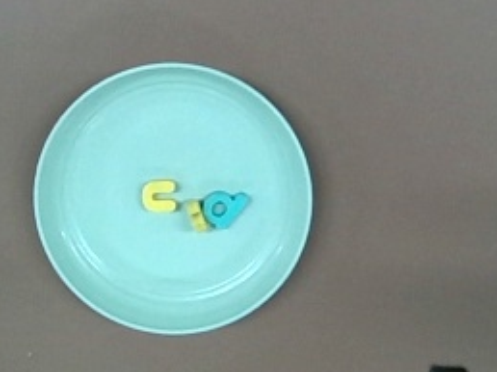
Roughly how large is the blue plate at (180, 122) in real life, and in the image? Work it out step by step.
True span: about 19.8 cm
Edges: (35, 198), (311, 198)
Span in the image = 311 - 35 = 276 px
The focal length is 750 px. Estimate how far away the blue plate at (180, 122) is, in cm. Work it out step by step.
Distance from the camera = focal length * true span / span in the image = 750 * 19.8 / 276 = 53.8 cm
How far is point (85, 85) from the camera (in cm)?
54.6
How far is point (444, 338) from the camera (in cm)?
56.9
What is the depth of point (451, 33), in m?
0.540
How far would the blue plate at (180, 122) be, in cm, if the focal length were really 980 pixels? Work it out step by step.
Distance from the camera = focal length * true span / span in the image = 980 * 19.8 / 276 = 70.3 cm
